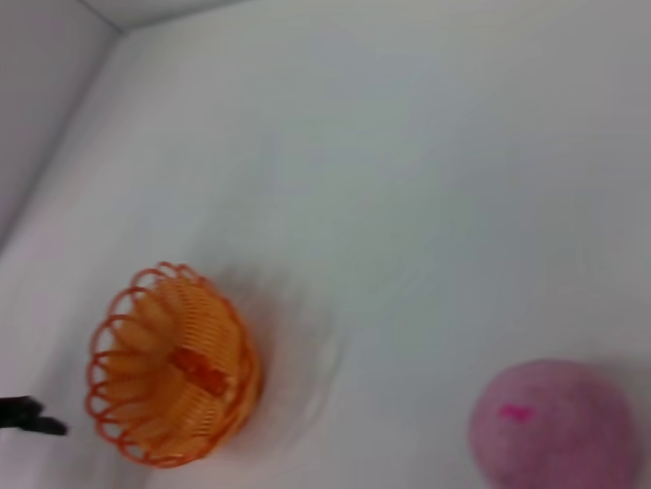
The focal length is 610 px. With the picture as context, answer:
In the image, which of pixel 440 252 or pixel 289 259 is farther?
pixel 289 259

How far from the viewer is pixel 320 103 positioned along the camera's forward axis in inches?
19.44

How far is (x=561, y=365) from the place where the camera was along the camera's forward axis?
25.0 centimetres

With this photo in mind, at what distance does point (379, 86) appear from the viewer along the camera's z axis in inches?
17.91

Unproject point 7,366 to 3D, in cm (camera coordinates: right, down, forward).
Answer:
(-33.6, 12.4, 64.3)

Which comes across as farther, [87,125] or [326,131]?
[87,125]

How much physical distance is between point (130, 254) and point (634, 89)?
445 millimetres

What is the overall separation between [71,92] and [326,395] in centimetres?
66.8

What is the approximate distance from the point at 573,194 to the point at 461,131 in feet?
0.300

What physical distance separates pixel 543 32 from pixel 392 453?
0.856 feet

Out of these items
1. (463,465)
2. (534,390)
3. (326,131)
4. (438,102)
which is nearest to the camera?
(534,390)

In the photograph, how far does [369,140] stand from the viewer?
1.432ft

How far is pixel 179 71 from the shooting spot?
0.698 metres

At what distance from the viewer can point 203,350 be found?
43.5 cm

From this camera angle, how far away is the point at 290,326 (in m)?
0.406

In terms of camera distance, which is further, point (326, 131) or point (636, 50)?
point (326, 131)

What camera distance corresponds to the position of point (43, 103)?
2.700 ft

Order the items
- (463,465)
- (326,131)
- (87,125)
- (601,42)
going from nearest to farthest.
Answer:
(463,465), (601,42), (326,131), (87,125)

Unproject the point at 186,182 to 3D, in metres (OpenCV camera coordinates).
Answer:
(-0.136, -0.059, 0.576)

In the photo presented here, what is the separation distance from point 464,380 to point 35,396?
44.2cm

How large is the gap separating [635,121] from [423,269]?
132 mm

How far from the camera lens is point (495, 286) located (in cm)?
32.2

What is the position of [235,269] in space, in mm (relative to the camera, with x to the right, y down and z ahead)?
(-74, 18, 470)
